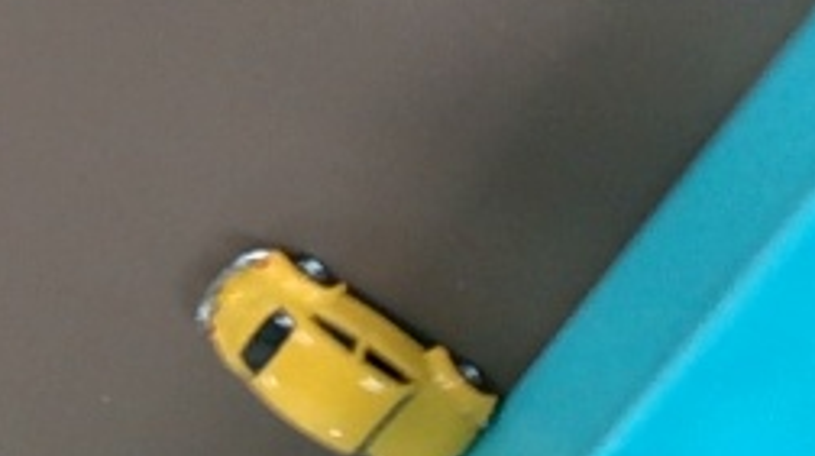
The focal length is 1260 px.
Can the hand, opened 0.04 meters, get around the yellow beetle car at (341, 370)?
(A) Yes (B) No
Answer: (B) No
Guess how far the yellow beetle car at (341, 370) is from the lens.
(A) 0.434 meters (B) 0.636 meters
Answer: (A) 0.434 meters
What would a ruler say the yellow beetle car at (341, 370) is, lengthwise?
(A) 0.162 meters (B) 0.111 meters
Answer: (B) 0.111 meters
